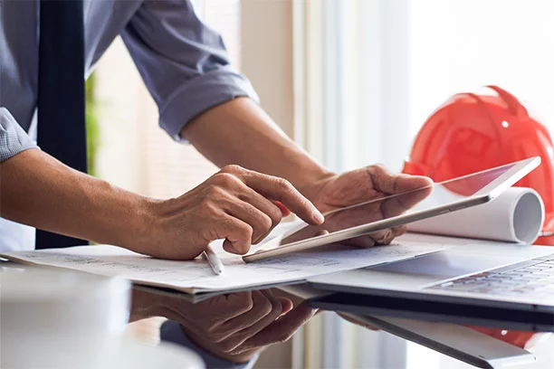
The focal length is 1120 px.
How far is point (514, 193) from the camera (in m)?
0.94
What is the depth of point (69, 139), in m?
1.06
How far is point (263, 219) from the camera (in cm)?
82.7
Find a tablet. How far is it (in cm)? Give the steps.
Pixel: (392, 211)
Edges: (243, 257), (539, 162)
Size in the image = sqrt((539 - 243)**2 + (257 - 162)**2) = 311 px
Real size ~ 23.0 cm
Distance = focal length * real size / size in the image = 1120 * 23.0 / 311 = 82.8 cm
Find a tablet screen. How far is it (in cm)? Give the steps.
Pixel: (390, 206)
Edges: (262, 242), (515, 163)
Size in the image = sqrt((515 - 262)**2 + (242 - 163)**2) = 265 px
Real size ~ 20.5 cm
Distance = focal length * real size / size in the image = 1120 * 20.5 / 265 = 86.6 cm
